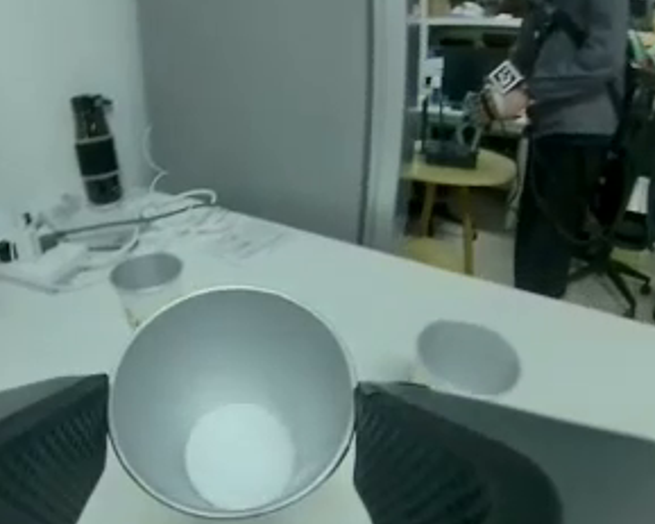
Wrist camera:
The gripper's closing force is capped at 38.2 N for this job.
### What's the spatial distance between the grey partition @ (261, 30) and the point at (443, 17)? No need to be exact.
280 cm

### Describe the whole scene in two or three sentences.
A gripper with dark ridged fingers is positioned around an open cup above a white table, with other cups nearby. A dark cylindrical item and some cables sit toward the back left, in front of a grey partition. In the background on the right, a person in a grey top and dark trousers stands near a round wooden table.

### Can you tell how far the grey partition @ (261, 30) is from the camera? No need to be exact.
52 cm

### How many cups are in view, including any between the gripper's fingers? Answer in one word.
Three

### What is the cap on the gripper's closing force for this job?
The gripper's closing force is capped at 38.2 N.

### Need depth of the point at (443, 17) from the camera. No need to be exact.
251 cm

